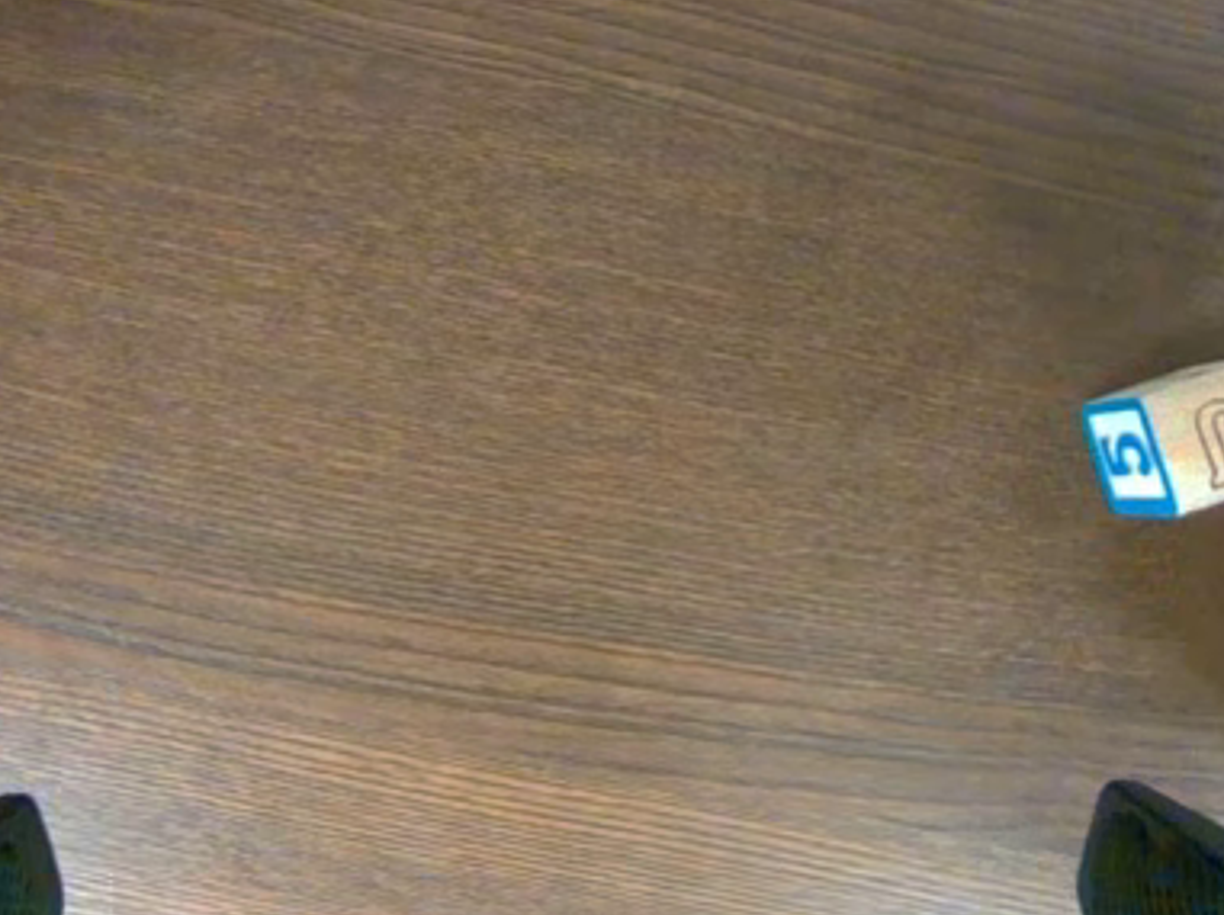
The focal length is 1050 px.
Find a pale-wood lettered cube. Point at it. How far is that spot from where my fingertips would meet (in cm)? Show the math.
Where the fingertips would meet: pixel (568, 847), depth ≈ 9.5 cm
Pale-wood lettered cube: pixel (1193, 447), depth ≈ 24.0 cm
Ahead = object depth − fingertip depth = 24.0 − 9.5 = 14.5 cm
Right of the fingertips ≈ 14.3 cm
Down from the fingertips ≈ -4.1 cm
Distance = √(ahead² + right² + down²) = √(14.5² + 14.3² + (-4.1)²) = 20.8 cm
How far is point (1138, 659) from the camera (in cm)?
26.9
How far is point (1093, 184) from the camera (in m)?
0.272
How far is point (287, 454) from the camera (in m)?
0.267
